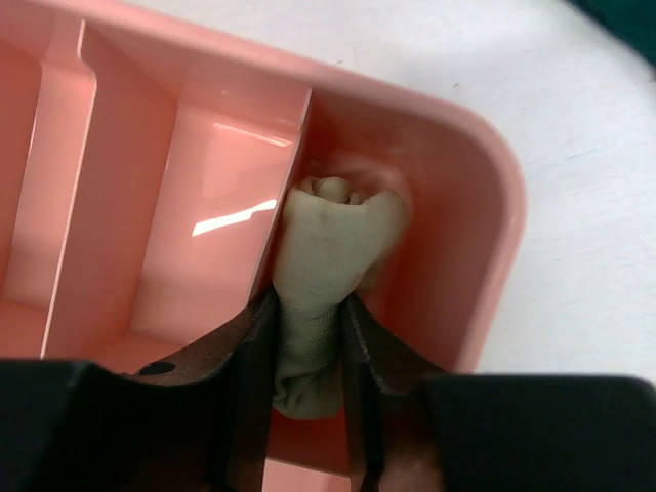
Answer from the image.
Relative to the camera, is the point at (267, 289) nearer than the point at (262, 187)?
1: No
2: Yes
2
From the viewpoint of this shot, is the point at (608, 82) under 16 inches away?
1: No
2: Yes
2
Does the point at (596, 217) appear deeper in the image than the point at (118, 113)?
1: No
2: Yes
2
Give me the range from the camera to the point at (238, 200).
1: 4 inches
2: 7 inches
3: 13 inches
2
